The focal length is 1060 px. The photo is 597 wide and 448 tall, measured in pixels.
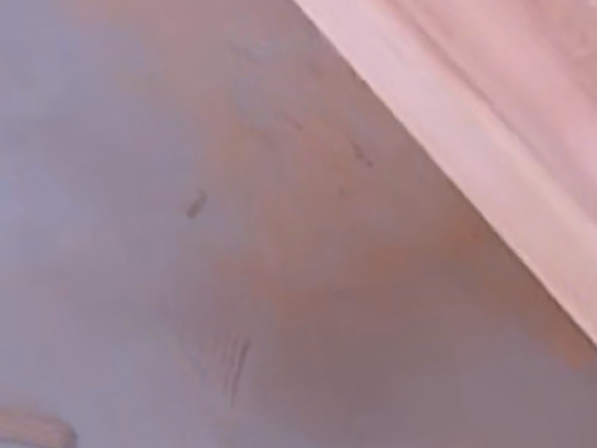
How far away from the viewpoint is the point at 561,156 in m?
0.370

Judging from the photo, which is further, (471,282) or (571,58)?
(471,282)

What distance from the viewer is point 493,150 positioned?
1.272 feet

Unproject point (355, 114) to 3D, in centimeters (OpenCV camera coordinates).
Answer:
(3.7, -7.1, 68.8)

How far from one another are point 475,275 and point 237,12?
0.817 feet

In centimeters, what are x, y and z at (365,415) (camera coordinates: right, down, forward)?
(3.8, 10.9, 60.7)

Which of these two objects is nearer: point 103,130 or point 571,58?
point 571,58

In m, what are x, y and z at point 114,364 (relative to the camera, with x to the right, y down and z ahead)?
(-0.110, 0.083, 0.625)

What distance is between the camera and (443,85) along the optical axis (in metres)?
0.391

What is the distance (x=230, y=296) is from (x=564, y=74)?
321 mm

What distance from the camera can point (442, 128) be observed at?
0.398 meters

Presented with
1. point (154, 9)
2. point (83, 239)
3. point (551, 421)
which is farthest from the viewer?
point (154, 9)

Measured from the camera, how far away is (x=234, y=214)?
664mm

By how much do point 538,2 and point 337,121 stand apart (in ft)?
1.079

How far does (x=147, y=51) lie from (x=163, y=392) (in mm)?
240

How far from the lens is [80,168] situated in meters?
0.684

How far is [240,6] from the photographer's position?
0.725 m

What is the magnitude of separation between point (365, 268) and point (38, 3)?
0.308 metres

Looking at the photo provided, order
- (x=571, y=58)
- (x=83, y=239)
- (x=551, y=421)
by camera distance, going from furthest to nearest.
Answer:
(x=83, y=239) > (x=551, y=421) > (x=571, y=58)

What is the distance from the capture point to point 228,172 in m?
0.679

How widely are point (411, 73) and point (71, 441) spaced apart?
1.065 ft

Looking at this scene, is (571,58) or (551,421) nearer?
(571,58)

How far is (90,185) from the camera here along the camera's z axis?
67.8 centimetres
